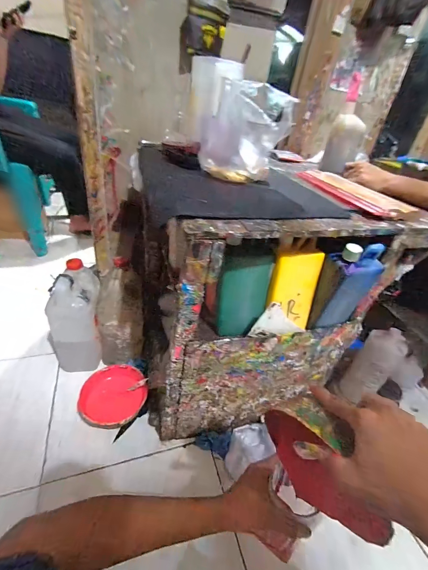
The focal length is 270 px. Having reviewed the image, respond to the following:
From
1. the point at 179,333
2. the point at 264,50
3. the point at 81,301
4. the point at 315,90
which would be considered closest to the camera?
the point at 179,333

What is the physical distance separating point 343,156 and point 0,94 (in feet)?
5.141

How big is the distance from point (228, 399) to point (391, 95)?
4.184 ft

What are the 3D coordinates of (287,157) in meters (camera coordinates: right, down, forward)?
(0.252, -0.437, 0.930)

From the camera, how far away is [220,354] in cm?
53.4

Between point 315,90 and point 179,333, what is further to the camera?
point 315,90

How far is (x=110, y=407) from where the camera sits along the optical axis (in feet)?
2.451

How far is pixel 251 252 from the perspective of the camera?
0.515m

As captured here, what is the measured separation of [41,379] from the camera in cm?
83.7

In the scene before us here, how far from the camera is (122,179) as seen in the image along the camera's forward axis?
94.0cm

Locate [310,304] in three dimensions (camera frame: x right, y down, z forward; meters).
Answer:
(0.194, 0.039, 0.546)

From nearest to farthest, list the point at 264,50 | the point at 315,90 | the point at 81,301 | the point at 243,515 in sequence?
the point at 243,515 → the point at 81,301 → the point at 264,50 → the point at 315,90

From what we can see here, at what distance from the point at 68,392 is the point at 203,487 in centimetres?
45.2

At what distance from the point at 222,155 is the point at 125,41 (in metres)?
0.457

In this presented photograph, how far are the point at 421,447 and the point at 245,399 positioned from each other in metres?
0.456

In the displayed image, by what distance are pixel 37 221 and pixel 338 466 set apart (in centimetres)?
155.1

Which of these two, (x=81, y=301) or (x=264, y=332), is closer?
(x=264, y=332)

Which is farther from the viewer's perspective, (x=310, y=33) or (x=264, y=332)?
(x=310, y=33)

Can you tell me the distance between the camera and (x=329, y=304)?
53.3cm

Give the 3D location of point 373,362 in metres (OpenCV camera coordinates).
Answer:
(0.395, 0.192, 0.672)

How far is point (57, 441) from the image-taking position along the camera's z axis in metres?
0.680

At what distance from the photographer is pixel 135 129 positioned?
852 millimetres

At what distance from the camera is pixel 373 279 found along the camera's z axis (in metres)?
0.527
